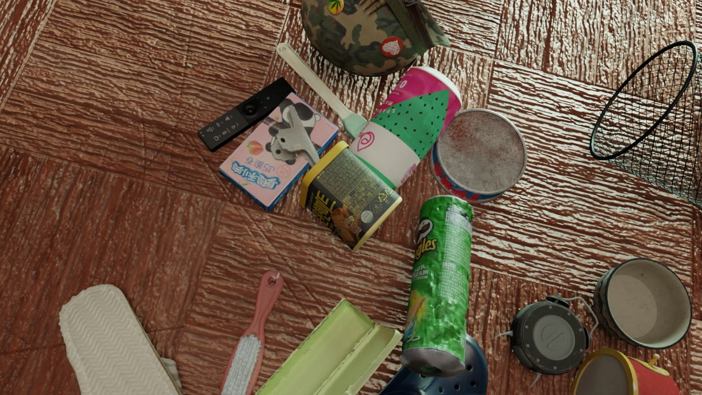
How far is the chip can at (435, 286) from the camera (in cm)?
60.9
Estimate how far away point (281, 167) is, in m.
0.681
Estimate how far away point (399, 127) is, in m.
0.636
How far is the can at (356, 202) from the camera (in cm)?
63.7
